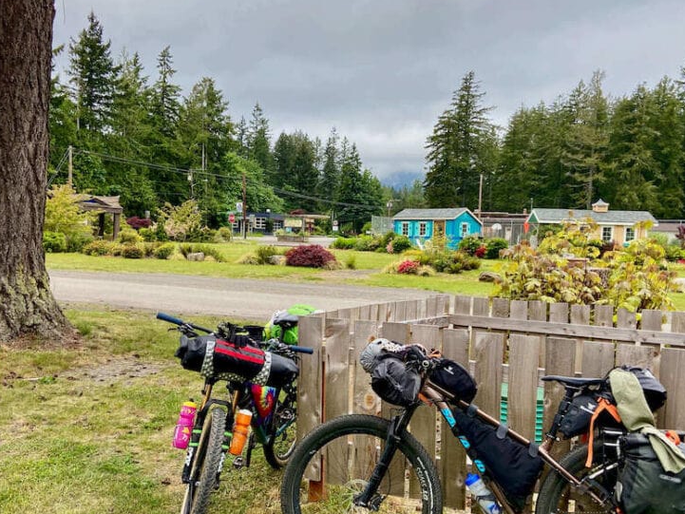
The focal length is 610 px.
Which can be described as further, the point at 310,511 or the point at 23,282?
the point at 23,282

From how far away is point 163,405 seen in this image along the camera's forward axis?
527 centimetres

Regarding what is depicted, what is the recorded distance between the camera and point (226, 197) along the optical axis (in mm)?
67651

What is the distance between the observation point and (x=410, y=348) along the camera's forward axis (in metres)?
2.80

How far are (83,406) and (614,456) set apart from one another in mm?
4354

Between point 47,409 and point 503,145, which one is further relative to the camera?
point 503,145

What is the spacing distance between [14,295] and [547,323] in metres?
5.67

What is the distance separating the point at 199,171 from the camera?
6383cm

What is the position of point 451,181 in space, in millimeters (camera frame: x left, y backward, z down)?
(-13049, -72519, -8872)

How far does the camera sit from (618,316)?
15.1 feet

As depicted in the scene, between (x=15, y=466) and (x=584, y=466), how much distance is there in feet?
11.2

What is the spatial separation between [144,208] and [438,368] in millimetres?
61606

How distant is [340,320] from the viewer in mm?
3378

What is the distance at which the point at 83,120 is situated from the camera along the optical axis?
56996 millimetres

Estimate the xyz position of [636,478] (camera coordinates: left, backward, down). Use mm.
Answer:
(-1155, -2308, 870)

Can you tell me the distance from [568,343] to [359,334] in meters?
1.09

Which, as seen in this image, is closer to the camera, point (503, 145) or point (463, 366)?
point (463, 366)

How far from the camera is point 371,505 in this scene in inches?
114

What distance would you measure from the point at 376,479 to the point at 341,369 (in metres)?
0.68

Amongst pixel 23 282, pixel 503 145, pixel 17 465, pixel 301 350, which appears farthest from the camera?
pixel 503 145

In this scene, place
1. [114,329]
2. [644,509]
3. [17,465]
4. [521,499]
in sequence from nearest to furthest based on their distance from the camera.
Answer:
[644,509], [521,499], [17,465], [114,329]

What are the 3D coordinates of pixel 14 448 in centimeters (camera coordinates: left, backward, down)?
(226, -415, 132)

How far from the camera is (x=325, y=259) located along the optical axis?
23.4 meters
